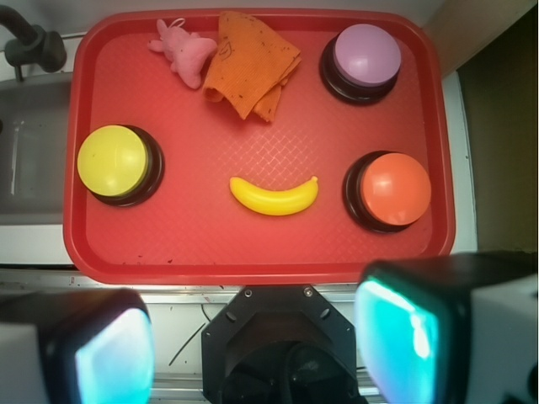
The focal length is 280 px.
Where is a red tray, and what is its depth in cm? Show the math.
Position in the image: (253, 264)
Endpoints: (67, 147), (447, 147)
Apparent size = 447 - 67 = 380 px
Actual size ≈ 40.6 cm
Distance from the camera = focal length · actual size / apparent size = 280 · 40.6 / 380 = 29.9 cm
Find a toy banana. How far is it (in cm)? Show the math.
Position in the image: (276, 196)
Endpoints: (234, 196), (317, 195)
Apparent size = √((317 - 234)² + (196 - 195)²) = 83 px
Actual size ≈ 8.3 cm
Distance from the camera = focal length · actual size / apparent size = 280 · 8.3 / 83 = 28.0 cm
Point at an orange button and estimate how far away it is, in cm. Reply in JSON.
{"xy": [395, 189], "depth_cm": 25.8}
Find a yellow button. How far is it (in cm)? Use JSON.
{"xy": [114, 162], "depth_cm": 26.2}
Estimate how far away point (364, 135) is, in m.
0.302
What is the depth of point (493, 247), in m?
0.281
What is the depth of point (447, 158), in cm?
28.3
